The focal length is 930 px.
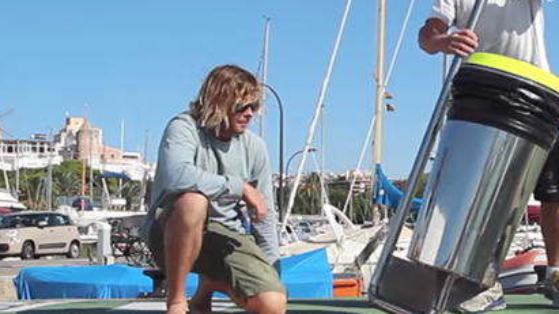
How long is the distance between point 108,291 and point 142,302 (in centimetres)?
217

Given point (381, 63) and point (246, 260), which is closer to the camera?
point (246, 260)

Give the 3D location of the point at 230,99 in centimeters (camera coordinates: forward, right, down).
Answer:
(403, -21, -25)

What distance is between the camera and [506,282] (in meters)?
7.15

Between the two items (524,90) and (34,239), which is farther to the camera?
(34,239)

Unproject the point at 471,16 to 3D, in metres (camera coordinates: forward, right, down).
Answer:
(3.70, 0.77, -0.56)

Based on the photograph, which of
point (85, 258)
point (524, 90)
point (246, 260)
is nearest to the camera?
point (524, 90)

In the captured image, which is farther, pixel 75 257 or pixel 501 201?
pixel 75 257

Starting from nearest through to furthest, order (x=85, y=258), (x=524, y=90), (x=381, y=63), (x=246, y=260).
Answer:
(x=524, y=90)
(x=246, y=260)
(x=381, y=63)
(x=85, y=258)

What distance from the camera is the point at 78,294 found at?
24.4 feet

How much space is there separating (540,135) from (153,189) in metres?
1.63

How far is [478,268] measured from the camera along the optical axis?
337 cm

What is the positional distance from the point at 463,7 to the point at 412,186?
101cm

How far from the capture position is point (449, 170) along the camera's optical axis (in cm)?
337

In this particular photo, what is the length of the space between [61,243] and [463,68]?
30126mm

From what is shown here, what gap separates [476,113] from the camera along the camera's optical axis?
336 centimetres

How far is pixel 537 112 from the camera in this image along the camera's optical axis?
335 cm

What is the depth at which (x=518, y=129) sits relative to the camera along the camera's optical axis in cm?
332

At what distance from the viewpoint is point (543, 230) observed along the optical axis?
4521mm

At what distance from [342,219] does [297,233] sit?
188 inches

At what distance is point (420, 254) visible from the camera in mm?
3377

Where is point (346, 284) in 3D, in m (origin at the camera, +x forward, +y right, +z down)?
(10.46, 0.76, 1.45)

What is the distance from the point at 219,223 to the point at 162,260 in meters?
0.31
